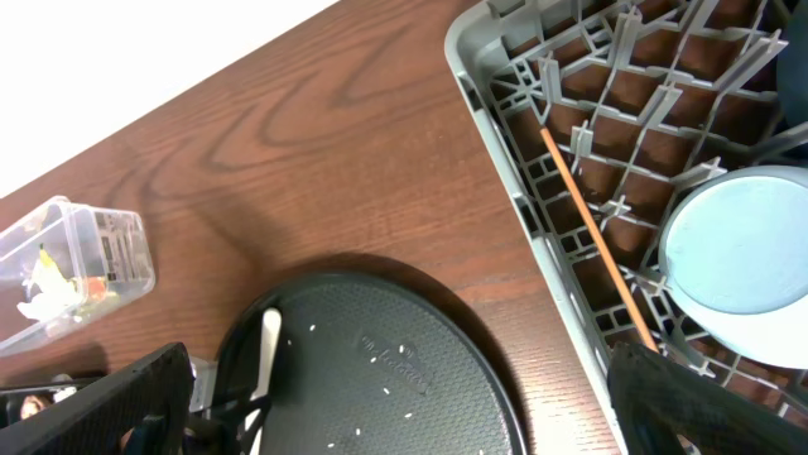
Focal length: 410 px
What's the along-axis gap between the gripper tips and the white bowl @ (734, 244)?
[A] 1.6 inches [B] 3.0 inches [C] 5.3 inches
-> C
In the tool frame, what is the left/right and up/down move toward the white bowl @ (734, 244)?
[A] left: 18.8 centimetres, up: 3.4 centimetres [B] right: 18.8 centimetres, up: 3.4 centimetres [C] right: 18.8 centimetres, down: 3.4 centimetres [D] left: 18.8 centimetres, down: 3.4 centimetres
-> C
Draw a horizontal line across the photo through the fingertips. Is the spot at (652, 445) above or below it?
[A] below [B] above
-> A
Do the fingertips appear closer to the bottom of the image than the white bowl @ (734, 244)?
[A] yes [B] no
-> A
